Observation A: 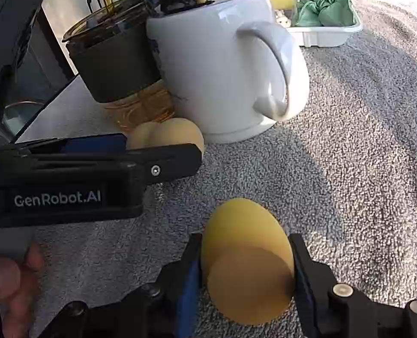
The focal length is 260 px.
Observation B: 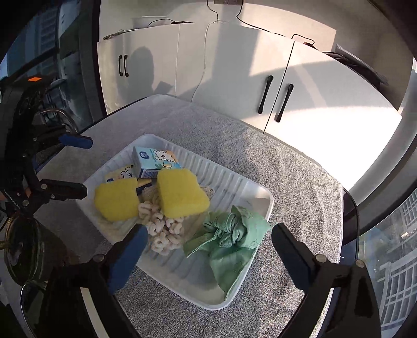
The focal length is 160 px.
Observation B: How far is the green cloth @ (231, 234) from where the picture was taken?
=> Estimated at 6.9 inches.
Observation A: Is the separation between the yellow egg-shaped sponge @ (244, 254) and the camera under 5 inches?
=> Yes
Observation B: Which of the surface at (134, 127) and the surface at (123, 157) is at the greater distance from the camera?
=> It would be the surface at (134, 127).
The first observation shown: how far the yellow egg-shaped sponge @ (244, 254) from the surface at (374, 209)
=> I get 3.2 inches.
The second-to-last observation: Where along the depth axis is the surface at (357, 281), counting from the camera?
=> The depth is 3.9 inches.
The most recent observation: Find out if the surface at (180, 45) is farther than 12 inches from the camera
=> Yes
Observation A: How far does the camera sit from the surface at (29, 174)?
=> I'd estimate 3.1 inches.
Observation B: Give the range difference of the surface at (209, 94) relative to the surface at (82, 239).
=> It's 12.7 inches deeper.
